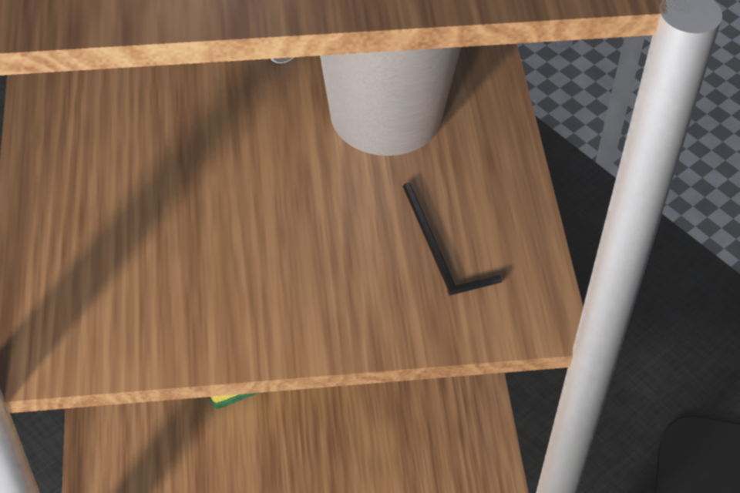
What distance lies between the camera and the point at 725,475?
2.995 feet

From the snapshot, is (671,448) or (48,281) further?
(671,448)

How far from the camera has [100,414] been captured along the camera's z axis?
72.4cm

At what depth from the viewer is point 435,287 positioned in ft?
1.819

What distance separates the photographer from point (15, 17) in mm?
384

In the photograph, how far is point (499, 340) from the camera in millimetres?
539

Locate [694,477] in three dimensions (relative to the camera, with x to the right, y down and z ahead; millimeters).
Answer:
(223, 159, 911)

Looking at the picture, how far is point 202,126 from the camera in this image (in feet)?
1.993

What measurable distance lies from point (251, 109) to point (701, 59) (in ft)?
0.879

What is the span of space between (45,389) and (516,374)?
1.672 ft

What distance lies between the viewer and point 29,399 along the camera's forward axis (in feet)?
1.698

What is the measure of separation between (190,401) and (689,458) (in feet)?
1.238

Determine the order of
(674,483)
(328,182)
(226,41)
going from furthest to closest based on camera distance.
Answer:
(674,483) > (328,182) > (226,41)

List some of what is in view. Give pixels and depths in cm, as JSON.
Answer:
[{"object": "hex key", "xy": [438, 253], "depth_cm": 56.1}]

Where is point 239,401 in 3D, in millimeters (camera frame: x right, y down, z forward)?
(-72, 85, 731)

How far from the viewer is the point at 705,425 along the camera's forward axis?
937mm

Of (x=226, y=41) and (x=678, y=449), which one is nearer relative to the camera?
(x=226, y=41)

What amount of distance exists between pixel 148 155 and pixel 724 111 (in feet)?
6.196
